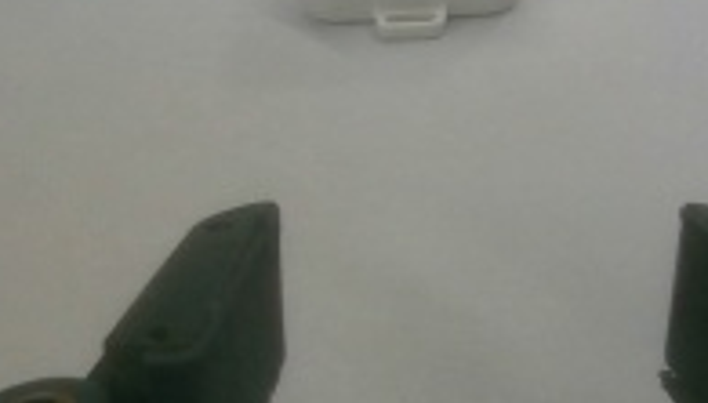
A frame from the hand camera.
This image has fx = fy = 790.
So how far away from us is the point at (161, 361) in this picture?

69 millimetres

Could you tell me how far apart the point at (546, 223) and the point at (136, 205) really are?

106 millimetres

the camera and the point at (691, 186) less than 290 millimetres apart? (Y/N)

Y

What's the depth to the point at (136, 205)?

209 millimetres

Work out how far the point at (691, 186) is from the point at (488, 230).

54 millimetres

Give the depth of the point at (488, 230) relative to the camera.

193 millimetres

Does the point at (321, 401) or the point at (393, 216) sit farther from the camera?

the point at (393, 216)

